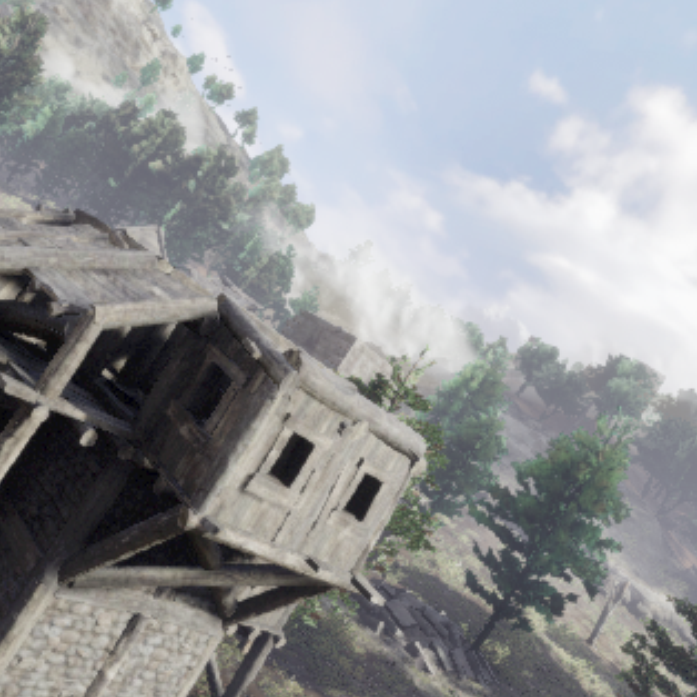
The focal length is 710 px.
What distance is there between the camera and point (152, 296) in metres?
12.5

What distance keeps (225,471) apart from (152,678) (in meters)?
6.62

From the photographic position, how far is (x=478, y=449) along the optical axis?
40.5m

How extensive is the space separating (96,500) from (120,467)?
74cm

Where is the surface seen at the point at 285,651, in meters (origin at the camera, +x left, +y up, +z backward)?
(2.24, -9.69, -23.55)

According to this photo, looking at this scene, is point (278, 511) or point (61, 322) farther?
point (278, 511)

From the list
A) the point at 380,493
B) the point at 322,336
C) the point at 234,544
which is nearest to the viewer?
the point at 234,544

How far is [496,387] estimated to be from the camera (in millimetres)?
52044

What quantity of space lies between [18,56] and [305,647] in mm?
41516

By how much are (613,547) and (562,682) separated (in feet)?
26.8

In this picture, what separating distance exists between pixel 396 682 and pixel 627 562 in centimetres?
5909

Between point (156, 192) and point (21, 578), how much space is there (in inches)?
2252

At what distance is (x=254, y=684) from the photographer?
66.9 ft

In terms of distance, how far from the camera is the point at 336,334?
35.9 meters

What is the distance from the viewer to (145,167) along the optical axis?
65.0 m

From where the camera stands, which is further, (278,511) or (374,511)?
(374,511)

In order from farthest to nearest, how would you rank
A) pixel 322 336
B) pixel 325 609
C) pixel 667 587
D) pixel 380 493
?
pixel 667 587, pixel 322 336, pixel 325 609, pixel 380 493

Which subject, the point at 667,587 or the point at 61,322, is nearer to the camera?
the point at 61,322

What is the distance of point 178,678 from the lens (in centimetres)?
1561

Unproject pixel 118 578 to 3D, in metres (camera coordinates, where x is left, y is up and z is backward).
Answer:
(4.23, -4.17, -12.65)

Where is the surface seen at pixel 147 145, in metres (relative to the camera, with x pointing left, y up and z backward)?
(18.92, 19.04, -63.09)

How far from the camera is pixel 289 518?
504 inches

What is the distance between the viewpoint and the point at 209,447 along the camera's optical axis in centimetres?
1174
